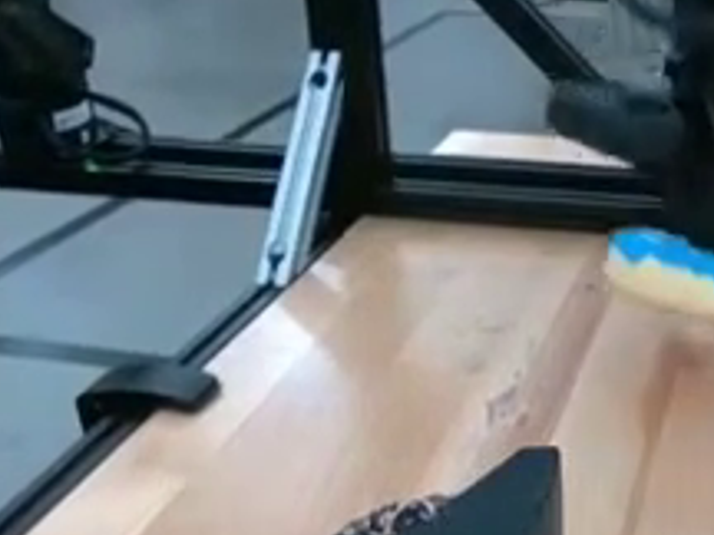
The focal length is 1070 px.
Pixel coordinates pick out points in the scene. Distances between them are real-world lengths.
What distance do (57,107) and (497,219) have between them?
0.32m

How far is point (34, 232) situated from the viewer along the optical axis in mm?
3086

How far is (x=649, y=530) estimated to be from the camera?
1.294 feet

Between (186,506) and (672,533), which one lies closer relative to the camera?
(672,533)

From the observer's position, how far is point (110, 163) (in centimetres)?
80.9

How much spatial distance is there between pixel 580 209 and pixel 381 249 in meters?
0.12

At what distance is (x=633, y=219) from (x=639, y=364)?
6.54 inches

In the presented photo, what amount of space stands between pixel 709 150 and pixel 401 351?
7.37 inches

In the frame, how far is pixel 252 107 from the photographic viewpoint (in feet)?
11.43

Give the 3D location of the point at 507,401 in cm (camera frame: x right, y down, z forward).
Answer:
(7.0, 6.2, 49.2)

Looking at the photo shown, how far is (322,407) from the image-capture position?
1.671 feet

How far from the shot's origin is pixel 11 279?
279.8 centimetres

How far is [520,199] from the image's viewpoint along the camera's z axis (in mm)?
678

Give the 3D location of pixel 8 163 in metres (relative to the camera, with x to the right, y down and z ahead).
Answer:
(-0.232, -0.071, 0.818)

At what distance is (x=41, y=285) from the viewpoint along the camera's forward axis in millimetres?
2763

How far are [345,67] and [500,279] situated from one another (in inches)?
6.68

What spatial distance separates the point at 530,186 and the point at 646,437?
286mm

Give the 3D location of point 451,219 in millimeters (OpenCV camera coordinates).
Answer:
(63, -31, 699)

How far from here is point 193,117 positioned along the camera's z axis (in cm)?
340.8
